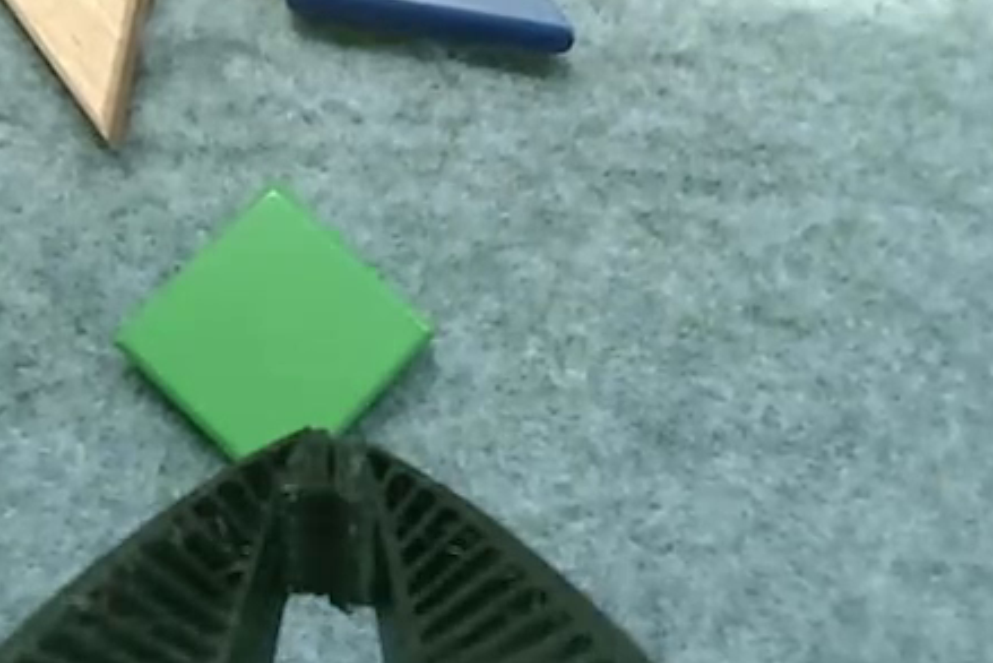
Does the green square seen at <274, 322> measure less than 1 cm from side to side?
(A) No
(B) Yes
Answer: A
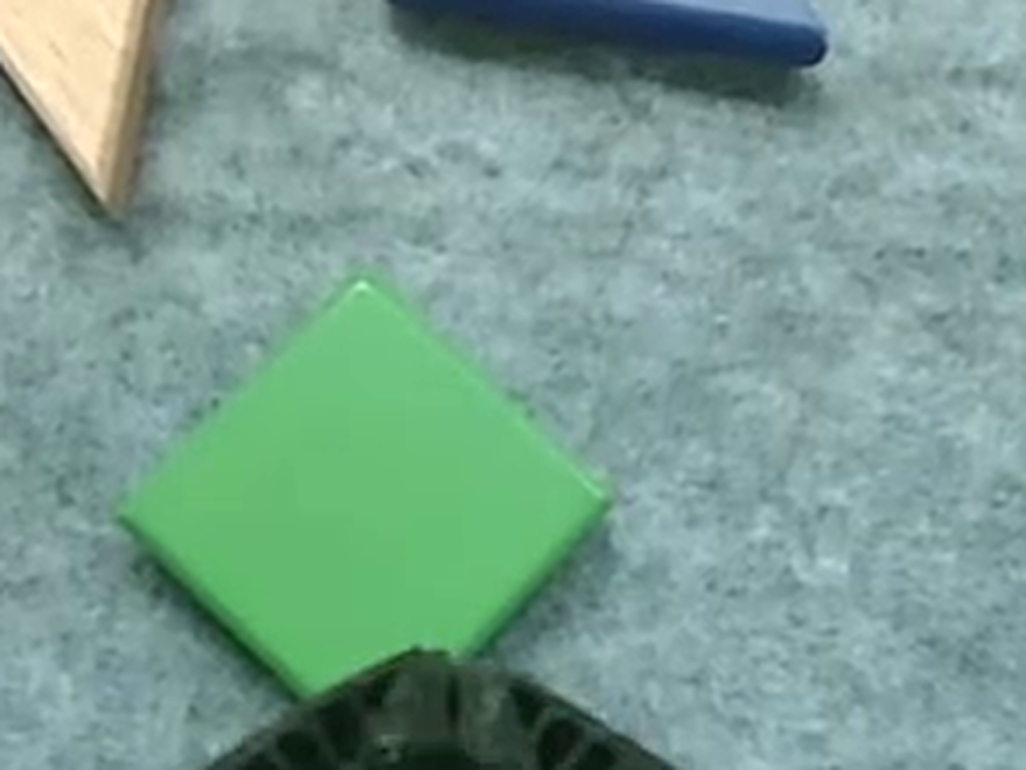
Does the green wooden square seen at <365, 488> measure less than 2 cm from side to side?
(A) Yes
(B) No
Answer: B
